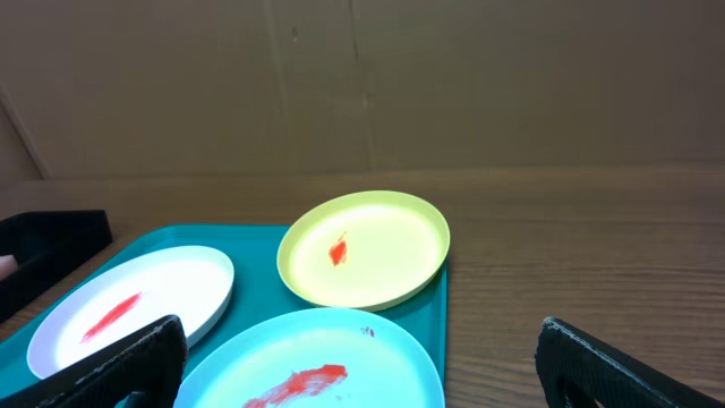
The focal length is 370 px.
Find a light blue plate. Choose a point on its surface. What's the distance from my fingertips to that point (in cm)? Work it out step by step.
Where the fingertips would meet: at (358, 337), depth ≈ 9.5 cm
Light blue plate: at (321, 357), depth ≈ 28.7 cm
Forward = object depth − fingertip depth = 28.7 − 9.5 = 19.2 cm
Right of the fingertips ≈ -3.0 cm
Down from the fingertips ≈ 8.7 cm
Straight-line distance = √(forward² + right² + down²) = √(19.2² + (-3.0)² + 8.7²) = 21.3 cm
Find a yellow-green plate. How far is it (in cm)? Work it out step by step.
Position in the image: (364, 248)
Opposite edges: (280, 245), (445, 254)
Size in pixels = √((445 − 280)² + (254 − 245)²) = 165 px
Real size ≈ 18.1 cm
Depth = focal length × real size / size in pixels = 370 × 18.1 / 165 = 40.6 cm
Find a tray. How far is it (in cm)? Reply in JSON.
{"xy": [263, 299], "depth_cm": 37.4}
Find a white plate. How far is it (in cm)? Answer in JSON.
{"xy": [175, 281], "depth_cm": 42.1}
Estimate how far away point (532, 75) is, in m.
0.536
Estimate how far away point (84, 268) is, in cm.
48.2
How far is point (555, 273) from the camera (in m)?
0.352
